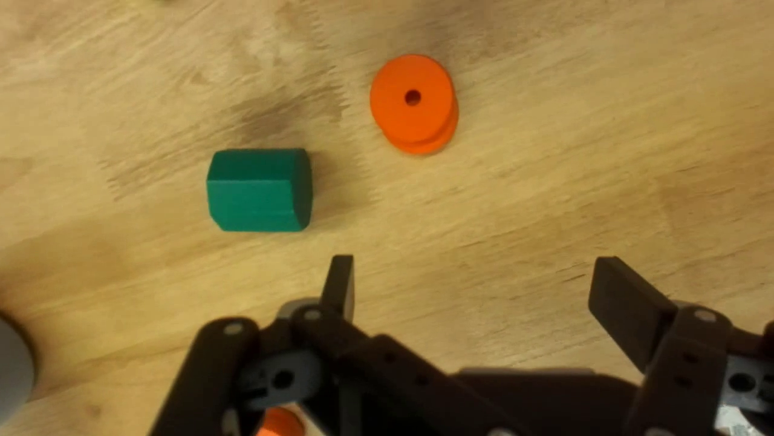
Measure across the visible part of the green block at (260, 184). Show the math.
Real size ≈ 3.7 cm
Edges: (260, 149), (260, 232)
Size in the image = 232 - 149 = 83 px
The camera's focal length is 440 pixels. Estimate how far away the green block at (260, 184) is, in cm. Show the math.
Depth = focal length · real size / size in the image = 440 · 3.7 / 83 = 19.6 cm
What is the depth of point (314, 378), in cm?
11.6
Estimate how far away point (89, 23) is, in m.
0.21
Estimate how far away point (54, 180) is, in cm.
23.6
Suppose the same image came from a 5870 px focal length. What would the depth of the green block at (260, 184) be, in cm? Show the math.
Depth = focal length · real size / size in the image = 5870 · 3.7 / 83 = 261.7 cm
